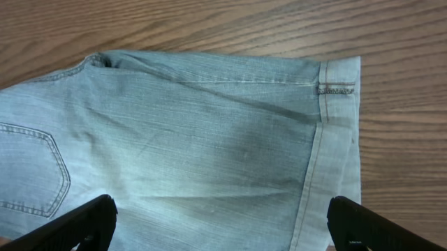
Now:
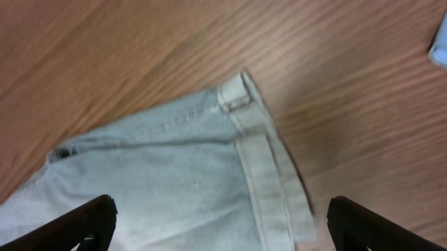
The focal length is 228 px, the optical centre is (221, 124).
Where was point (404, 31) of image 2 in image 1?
out of view
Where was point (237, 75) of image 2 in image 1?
[355, 59]
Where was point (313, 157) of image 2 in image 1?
[380, 170]
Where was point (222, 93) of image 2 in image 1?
[327, 72]
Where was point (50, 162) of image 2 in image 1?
[91, 65]
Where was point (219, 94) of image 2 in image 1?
[323, 71]
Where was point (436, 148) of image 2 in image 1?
out of view
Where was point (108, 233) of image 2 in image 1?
on the gripper
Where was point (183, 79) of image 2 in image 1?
[283, 39]
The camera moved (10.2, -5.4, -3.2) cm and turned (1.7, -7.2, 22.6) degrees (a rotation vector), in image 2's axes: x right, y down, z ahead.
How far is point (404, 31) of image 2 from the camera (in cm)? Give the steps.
Same point in image 1: out of view, so can't triangulate
Estimated depth ~ 20.4 cm
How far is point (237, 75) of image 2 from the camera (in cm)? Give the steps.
Same point in image 1: (355, 59)
Lens distortion: small
With the camera's turn undone = (355, 59) rotated by (-1.7, 7.2, -22.6) degrees = (356, 6)
Parallax in x = 356 - 237 = 119 px
Pixels from centre = 356 - 221 = 135 px
Depth = (focal length * move right - pixels from centre * move ahead) / parallax = (228 * 10.2 - 135 * (-3.2)) / 119 = (2325.6 - (-432)) / 119 = 2757.6 / 119 = 23.2 cm
